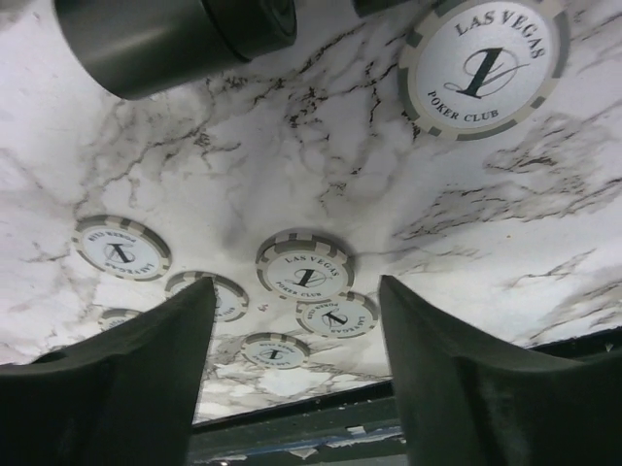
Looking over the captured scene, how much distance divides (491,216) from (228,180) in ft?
0.30

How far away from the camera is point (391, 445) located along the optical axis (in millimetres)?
343

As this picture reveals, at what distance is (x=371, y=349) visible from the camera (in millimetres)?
214

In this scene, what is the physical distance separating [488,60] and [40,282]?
8.44 inches

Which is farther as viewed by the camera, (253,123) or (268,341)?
(268,341)

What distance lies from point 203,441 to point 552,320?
1.184 ft

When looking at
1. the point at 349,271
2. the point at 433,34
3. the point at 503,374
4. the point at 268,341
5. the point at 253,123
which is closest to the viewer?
the point at 503,374

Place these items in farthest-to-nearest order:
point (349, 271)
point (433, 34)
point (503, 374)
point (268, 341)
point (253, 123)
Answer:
point (268, 341)
point (349, 271)
point (253, 123)
point (433, 34)
point (503, 374)

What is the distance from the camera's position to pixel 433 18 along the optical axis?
88 mm

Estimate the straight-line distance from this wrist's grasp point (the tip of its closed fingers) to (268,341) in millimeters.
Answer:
75

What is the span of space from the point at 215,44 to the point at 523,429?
7.8cm

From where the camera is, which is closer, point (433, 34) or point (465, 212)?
point (433, 34)

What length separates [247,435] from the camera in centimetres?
36.9

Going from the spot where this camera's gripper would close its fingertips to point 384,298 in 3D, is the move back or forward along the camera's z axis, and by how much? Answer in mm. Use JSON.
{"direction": "back", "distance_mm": 34}

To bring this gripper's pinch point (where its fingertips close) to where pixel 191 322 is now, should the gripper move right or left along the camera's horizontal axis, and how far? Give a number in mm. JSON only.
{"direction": "left", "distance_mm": 27}

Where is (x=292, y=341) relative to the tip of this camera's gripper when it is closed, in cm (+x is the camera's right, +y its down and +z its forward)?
(-0.6, 3.9, 6.1)

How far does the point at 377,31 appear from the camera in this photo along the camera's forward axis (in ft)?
0.30

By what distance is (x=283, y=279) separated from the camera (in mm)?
163

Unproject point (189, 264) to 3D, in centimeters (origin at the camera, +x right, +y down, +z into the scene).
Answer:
(-5.5, 1.3, 16.9)

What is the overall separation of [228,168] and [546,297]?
0.476ft

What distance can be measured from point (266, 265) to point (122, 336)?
0.07 m

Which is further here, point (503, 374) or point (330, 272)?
point (330, 272)

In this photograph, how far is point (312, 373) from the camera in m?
0.24

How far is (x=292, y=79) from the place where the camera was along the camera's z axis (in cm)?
10.2

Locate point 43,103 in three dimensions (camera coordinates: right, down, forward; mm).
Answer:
(-81, -40, 113)

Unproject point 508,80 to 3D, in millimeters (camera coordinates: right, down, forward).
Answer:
(50, -40, 98)

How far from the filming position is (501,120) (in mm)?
106
